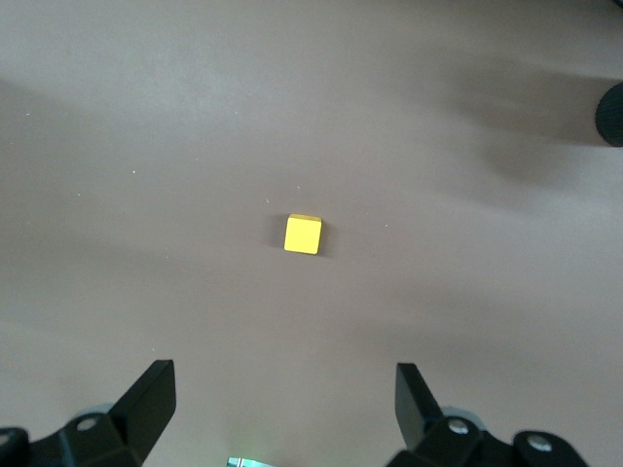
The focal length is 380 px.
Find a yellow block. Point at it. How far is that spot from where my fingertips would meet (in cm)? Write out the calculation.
Where the fingertips would meet: at (289, 372), depth: about 16.4 cm
Yellow block: at (304, 228), depth: about 55.7 cm
Ahead = object depth - fingertip depth = 55.7 - 16.4 = 39.3 cm
Right of the fingertips: about -0.4 cm
Down from the fingertips: about -7.0 cm
Total distance = sqrt(ahead^2 + right^2 + down^2) = sqrt(39.3^2 + (-0.4)^2 + (-7.0)^2) = 39.9 cm
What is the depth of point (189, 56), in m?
0.56
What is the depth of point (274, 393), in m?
0.67
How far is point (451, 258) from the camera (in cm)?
60.5
